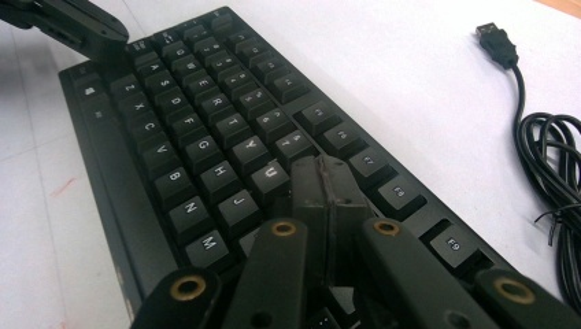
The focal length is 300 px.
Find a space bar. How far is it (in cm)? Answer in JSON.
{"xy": [150, 255], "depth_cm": 11.8}
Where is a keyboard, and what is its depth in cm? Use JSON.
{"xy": [199, 118], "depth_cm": 16.5}
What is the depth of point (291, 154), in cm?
14.0
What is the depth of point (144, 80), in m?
0.179
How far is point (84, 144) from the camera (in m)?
0.158
